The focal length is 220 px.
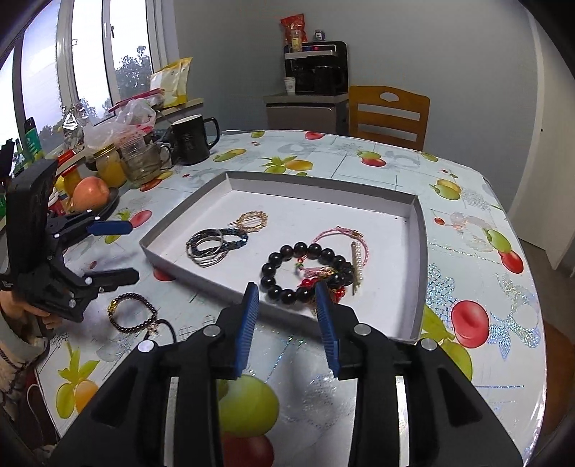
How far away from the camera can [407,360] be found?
6.2 centimetres

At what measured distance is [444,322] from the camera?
15.2 cm

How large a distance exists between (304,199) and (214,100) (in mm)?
1180

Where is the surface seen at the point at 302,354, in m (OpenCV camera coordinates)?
(0.014, 0.093, 0.155)

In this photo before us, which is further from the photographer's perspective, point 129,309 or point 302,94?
point 302,94

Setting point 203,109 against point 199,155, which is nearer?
point 199,155

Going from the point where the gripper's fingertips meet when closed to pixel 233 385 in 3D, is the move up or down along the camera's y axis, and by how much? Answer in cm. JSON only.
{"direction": "down", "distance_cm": 7.8}

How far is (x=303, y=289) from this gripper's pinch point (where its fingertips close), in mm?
44

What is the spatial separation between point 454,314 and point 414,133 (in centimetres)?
104.1

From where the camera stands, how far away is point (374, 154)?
0.447m

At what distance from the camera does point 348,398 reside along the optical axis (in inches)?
4.80

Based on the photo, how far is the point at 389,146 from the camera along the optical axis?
48.7cm

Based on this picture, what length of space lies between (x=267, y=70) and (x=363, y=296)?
159.4cm

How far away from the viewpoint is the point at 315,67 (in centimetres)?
96.6

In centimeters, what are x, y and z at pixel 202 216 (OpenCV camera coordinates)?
(-12.2, -2.8, 31.1)

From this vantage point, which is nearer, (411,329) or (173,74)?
(411,329)

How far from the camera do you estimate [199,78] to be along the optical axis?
0.945 m

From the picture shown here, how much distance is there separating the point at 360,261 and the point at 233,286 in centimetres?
12.9

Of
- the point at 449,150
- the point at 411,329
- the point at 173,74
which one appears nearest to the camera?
the point at 411,329

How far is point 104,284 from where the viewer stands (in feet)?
0.443

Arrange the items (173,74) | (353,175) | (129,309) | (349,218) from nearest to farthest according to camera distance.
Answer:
(129,309) < (349,218) < (353,175) < (173,74)

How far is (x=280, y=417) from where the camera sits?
117mm

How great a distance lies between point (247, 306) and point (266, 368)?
0.087 metres

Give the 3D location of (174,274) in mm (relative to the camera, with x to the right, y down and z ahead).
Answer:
(-118, 41, 213)

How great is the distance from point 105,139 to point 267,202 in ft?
1.648

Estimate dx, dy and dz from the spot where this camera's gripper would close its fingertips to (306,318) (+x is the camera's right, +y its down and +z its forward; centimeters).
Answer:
(1.4, 1.9, 1.3)

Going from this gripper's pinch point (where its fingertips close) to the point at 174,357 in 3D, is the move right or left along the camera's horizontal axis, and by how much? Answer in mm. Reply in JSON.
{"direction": "left", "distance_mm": 39}
